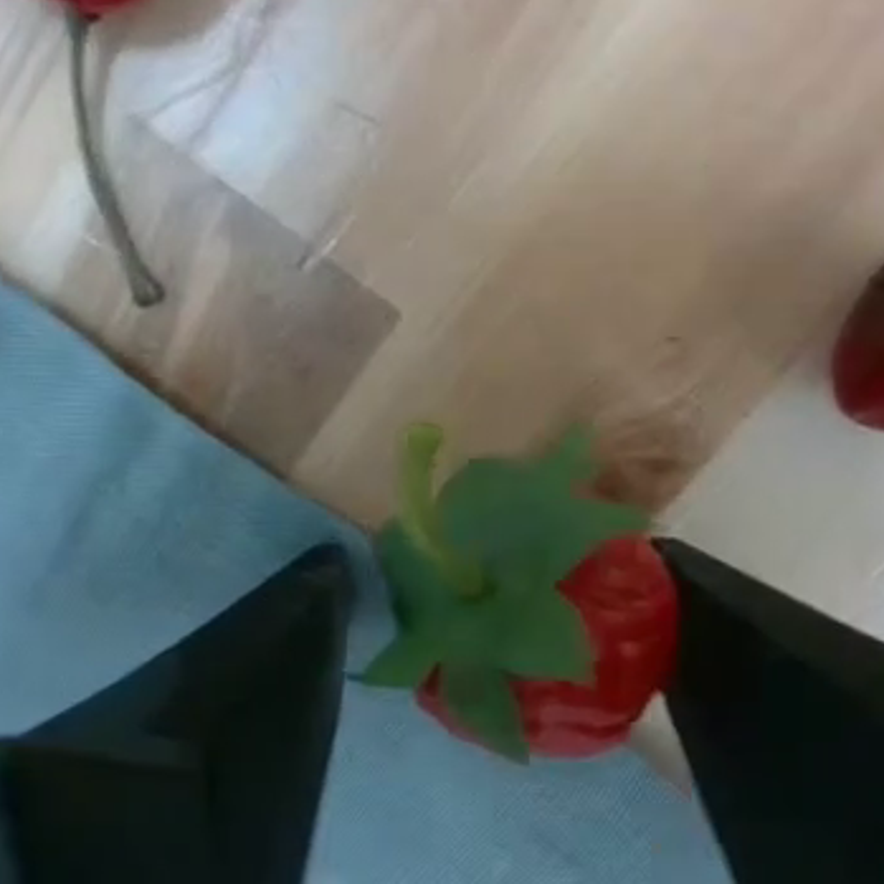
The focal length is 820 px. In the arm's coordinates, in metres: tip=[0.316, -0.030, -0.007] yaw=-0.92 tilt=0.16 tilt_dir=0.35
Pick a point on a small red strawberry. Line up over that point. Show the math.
Small red strawberry: pixel (535, 593)
Going straight down, the gripper lands at: (492, 578)
Error right in the image ≈ 0.002 m
Error up in the image ≈ 0.005 m
Image right, in the arm's axes = (cos(yaw), sin(yaw)) = (cos(-0.92), sin(-0.92)) = (0.606, -0.796)
Image up, in the arm's axes = (-sin(yaw), cos(yaw)) = (0.796, 0.606)
Move = error right * image right + error up * image up = 0.002 * (0.606, -0.796) + 0.005 * (0.796, 0.606) = (0.005, 0.001) m
Goal = tip + move = (0.316, -0.030) + (0.005, 0.001) = (0.321, -0.029) m
Length of the move = sqrt(0.005^2 + 0.001^2) = 0.005 m
Lined up to begin with (within 0.02 m)? 0.005 < 0.02, so yes
